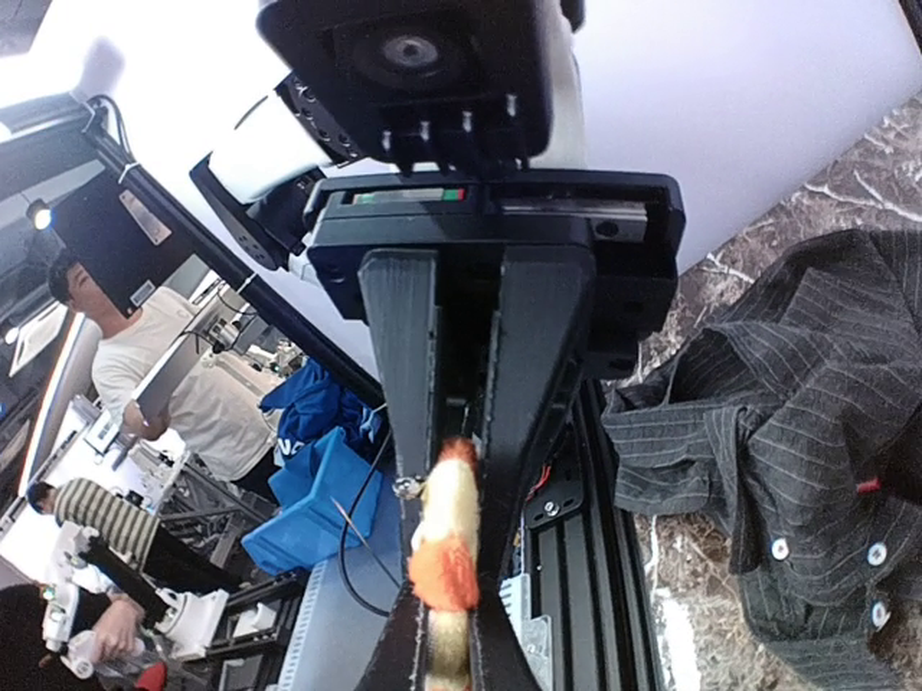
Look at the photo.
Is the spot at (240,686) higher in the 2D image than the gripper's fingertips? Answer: no
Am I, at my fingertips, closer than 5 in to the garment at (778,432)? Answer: no
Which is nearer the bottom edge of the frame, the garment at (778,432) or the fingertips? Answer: the fingertips
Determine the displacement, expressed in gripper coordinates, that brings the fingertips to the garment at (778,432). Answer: 7.0 in right, 2.0 in down and 4.7 in forward
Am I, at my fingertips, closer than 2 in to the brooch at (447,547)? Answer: yes
